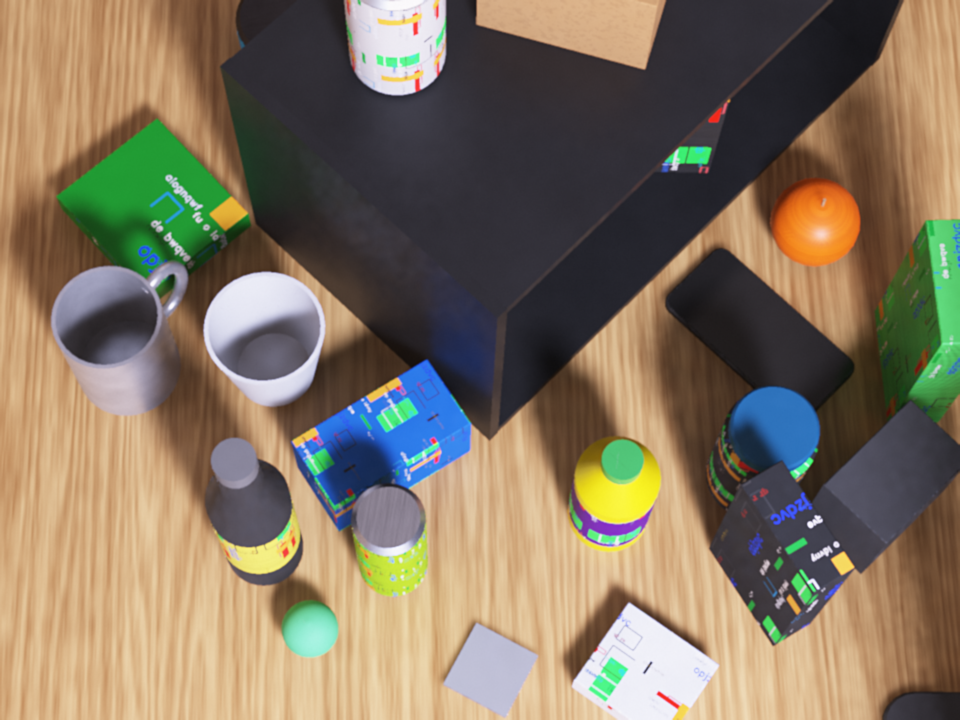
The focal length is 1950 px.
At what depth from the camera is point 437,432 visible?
146.5 cm

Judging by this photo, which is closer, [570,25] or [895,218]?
[570,25]

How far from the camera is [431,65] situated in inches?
51.93

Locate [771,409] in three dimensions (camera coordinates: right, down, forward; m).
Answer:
(0.211, 0.036, 1.414)

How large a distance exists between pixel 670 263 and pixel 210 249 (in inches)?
14.69

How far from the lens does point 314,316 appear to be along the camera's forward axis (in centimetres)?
149.3

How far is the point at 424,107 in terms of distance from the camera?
1339 millimetres

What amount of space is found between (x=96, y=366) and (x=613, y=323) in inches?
16.31

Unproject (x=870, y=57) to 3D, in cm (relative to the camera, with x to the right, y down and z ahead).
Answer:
(33.0, -25.5, 164.9)

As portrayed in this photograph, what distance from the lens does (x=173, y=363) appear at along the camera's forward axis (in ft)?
4.990

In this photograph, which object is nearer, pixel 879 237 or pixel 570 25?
pixel 570 25

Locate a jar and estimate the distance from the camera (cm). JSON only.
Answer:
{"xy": [762, 440], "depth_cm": 140.6}

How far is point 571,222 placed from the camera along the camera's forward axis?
131.2cm

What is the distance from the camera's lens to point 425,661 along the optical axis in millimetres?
1477

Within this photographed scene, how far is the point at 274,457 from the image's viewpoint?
1530 millimetres

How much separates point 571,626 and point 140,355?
1.260 ft

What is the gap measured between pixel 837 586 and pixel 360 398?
41.1 cm
